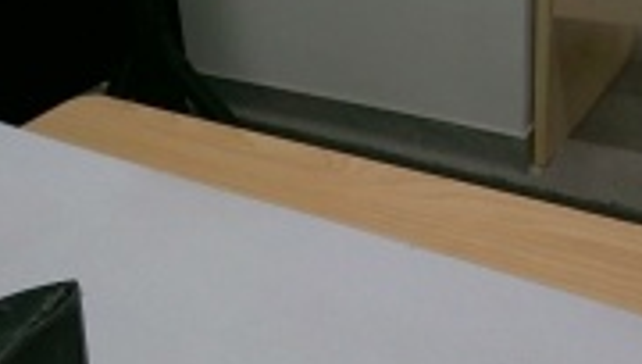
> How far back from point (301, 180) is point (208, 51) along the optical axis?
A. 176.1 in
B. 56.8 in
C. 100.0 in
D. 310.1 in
B
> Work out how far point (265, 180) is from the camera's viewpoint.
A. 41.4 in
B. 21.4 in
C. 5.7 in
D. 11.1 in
B
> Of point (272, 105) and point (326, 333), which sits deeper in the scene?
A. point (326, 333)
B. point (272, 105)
B
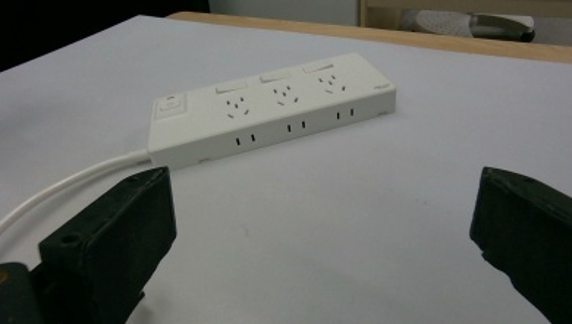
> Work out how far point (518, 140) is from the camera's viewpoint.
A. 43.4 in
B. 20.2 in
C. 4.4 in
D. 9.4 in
D
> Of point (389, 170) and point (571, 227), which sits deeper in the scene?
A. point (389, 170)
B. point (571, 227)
A
